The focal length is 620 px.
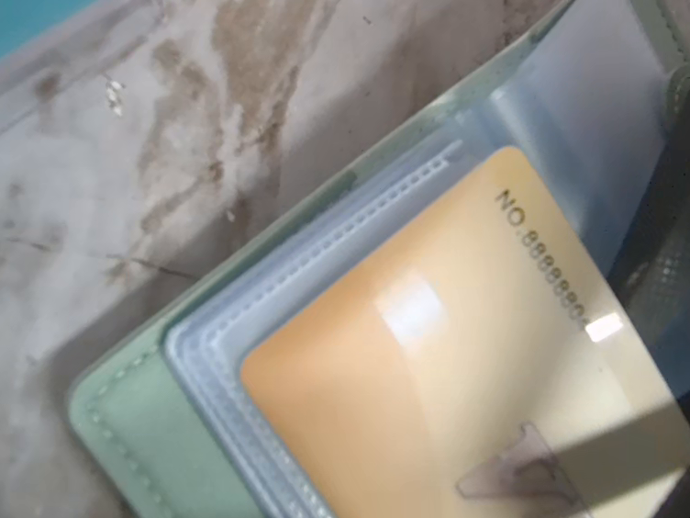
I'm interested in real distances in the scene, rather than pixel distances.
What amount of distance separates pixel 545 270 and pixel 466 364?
0.018m

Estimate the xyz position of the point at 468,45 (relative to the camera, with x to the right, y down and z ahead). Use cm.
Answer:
(2.9, -4.7, 14.7)

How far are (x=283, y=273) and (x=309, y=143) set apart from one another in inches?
1.36

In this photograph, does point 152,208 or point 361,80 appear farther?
point 361,80

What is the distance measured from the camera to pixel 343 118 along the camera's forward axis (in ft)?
0.415

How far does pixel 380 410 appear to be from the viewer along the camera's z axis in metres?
0.091

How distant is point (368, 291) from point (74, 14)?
6.1cm

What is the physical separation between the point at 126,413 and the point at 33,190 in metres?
0.036

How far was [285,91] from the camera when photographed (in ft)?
0.399

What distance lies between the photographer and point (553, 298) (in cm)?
9.6

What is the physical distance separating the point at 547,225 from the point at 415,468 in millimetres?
39

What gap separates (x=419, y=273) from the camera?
92 millimetres

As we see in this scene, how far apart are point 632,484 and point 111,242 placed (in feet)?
0.295

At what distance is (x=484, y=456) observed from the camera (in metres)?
0.094

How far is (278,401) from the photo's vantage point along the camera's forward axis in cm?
8.9

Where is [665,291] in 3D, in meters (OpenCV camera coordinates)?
(0.052, 0.005, 0.104)

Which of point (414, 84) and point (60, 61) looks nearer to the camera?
point (60, 61)

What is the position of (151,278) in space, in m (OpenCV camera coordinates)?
(-0.032, 0.003, 0.102)

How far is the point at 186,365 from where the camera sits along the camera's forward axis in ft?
0.296

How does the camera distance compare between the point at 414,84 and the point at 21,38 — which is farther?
the point at 414,84

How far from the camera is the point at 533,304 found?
95mm
